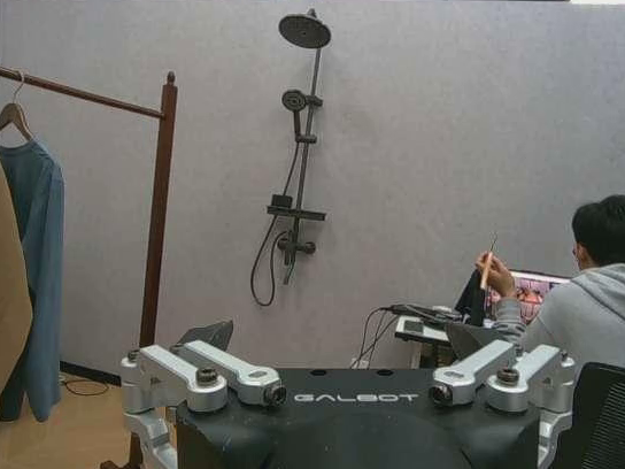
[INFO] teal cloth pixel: (45,258)
